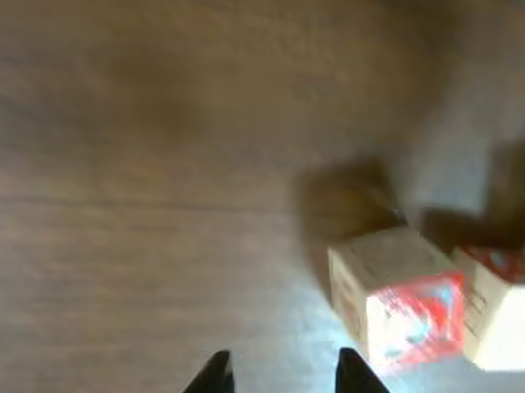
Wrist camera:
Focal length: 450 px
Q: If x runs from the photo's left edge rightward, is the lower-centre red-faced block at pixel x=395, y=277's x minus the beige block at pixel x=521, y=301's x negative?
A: yes
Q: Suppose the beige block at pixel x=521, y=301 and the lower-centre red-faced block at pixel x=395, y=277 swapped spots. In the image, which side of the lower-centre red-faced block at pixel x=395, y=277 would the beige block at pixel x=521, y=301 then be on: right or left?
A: left
